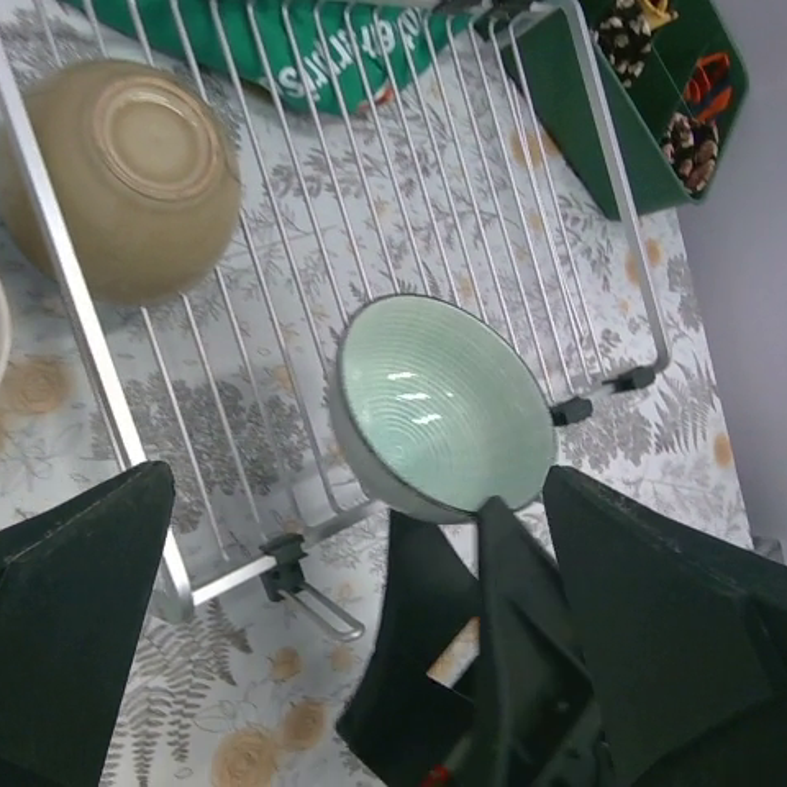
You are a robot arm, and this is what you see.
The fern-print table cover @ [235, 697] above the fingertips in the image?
No.
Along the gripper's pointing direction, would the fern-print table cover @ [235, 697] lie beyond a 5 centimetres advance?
no
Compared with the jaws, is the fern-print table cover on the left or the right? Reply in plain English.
With the gripper as reference, the fern-print table cover sits to the left.
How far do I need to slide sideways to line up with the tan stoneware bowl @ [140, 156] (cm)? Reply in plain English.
The sideways correction needed to align the end effector with the tan stoneware bowl @ [140, 156] is 8.9 centimetres to the left.
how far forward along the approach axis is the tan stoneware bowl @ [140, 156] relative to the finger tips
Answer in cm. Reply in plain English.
Projected onto the approach axis, the distance from the fingertips to the tan stoneware bowl @ [140, 156] comes to 15.8 centimetres.
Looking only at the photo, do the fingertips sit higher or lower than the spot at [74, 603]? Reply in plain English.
The fingertips are higher in the photo.
